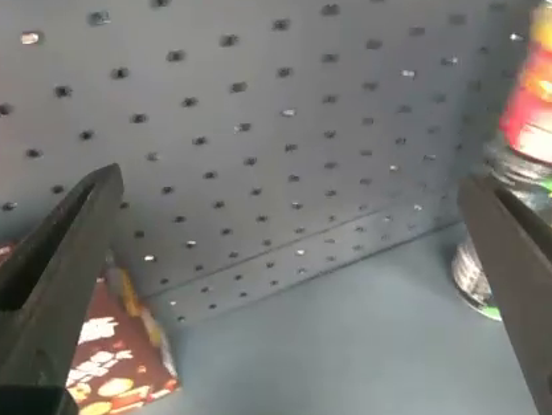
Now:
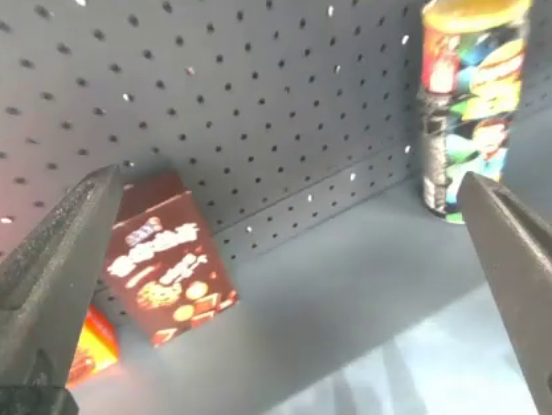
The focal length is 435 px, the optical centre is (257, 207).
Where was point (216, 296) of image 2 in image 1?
[146, 388]
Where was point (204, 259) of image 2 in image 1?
[126, 354]
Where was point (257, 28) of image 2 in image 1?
[249, 9]
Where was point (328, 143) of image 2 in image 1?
[337, 188]
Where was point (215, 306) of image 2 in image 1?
[144, 398]
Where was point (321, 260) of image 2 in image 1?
[301, 341]
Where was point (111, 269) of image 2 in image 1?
out of view
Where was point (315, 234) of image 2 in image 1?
[299, 296]
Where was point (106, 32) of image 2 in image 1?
out of view
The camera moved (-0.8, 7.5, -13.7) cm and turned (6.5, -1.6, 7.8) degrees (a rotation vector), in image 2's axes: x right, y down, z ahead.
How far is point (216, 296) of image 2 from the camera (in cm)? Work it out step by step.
In image 1: (146, 388)
Lens distortion: small
Without the rotation = (146, 388) rotated by (-6.5, 1.6, -7.8) degrees = (183, 461)
Disparity in y = 461 - 296 = 165 px
Pixels from centre = 461 - 207 = 254 px
Depth = (focal length × move down - pixels from centre × move ahead) / disparity = (435 × 7.5 - 254 × (-13.7)) / 165 = (3262.5 - (-3479.8)) / 165 = 6742.3 / 165 = 40.9 cm
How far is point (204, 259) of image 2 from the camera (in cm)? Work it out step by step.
In image 1: (126, 354)
Lens distortion: small
Without the rotation = (126, 354) rotated by (-6.5, 1.6, -7.8) degrees = (158, 427)
Disparity in y = 427 - 259 = 168 px
Pixels from centre = 427 - 207 = 220 px
Depth = (focal length × move down - pixels from centre × move ahead) / disparity = (435 × 7.5 - 220 × (-13.7)) / 168 = (3262.5 - (-3014)) / 168 = 6276.5 / 168 = 37.4 cm
